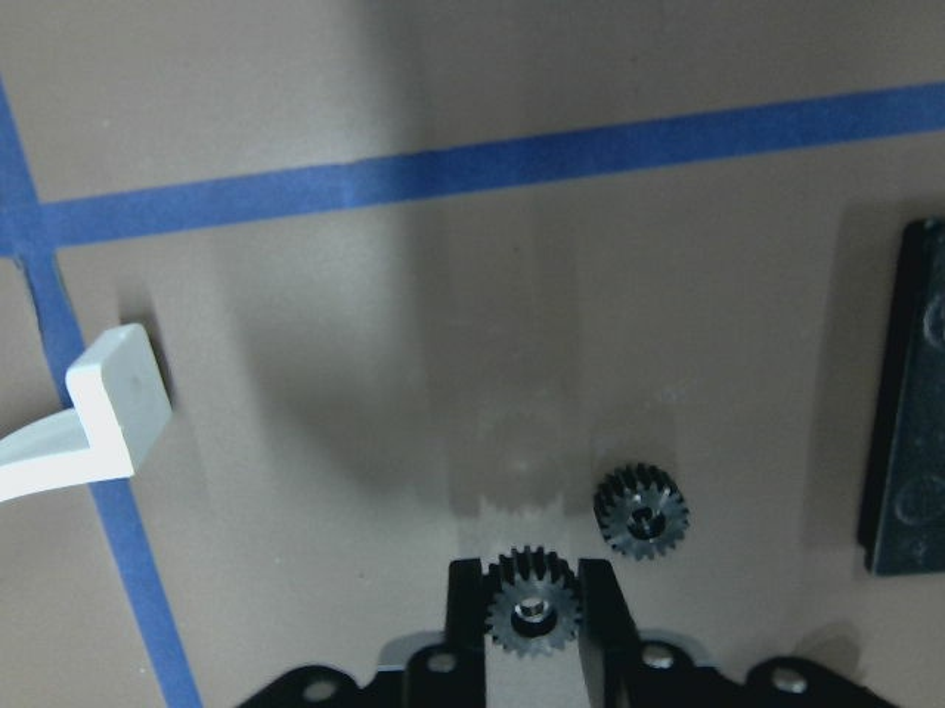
Any idea how wide the bearing gear at (641,512) is?
Answer: roughly 20 millimeters
How far does the camera sit from the bearing gear at (641,512)?
Answer: 169 millimeters, roughly.
